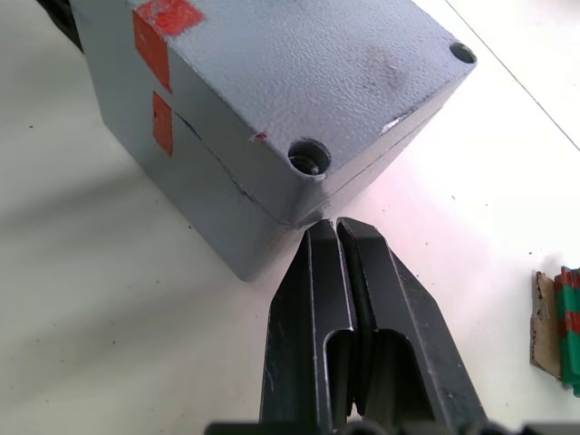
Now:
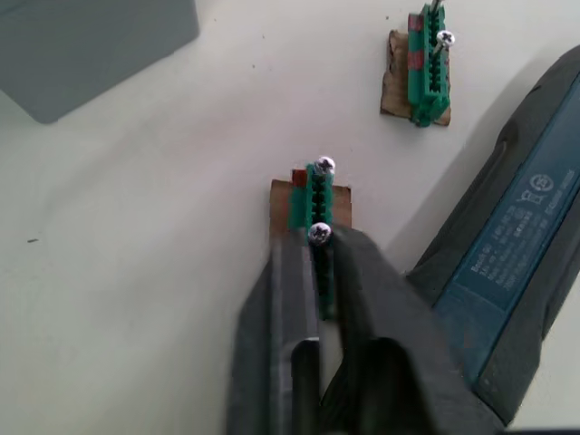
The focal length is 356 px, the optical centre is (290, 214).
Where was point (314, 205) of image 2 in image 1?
out of view
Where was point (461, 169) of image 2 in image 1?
out of view
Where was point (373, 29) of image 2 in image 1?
[519, 262]
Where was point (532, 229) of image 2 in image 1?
out of view
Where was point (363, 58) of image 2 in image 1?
[513, 293]
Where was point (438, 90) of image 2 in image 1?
out of view
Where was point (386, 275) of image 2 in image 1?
on the gripper
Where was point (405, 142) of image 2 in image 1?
[556, 406]
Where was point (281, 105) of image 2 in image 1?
hidden
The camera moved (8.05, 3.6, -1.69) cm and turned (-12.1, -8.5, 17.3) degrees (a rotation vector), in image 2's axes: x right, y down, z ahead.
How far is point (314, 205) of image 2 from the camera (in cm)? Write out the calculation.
Match in image 1: out of view, so can't triangulate
Depth: about 10.6 cm
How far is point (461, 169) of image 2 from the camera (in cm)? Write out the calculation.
Match in image 1: out of view, so can't triangulate
Depth: about 13.0 cm
